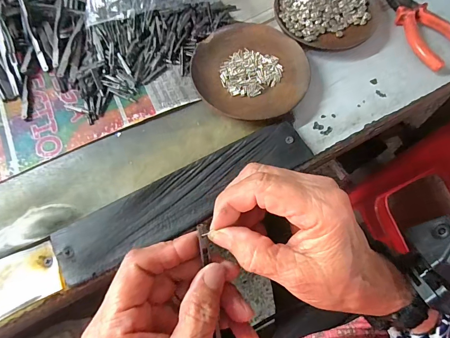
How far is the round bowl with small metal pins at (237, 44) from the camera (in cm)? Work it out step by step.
Endpoints: (190, 71), (311, 72)
Physical size ≈ 12.2 cm
Size in the image = √((311 − 190)² + (72 − 71)²) = 121 px
Focal length ≈ 310 px
Depth = focal length × physical size ÷ size in the image = 310 × 12.2 ÷ 121 = 31.3 cm
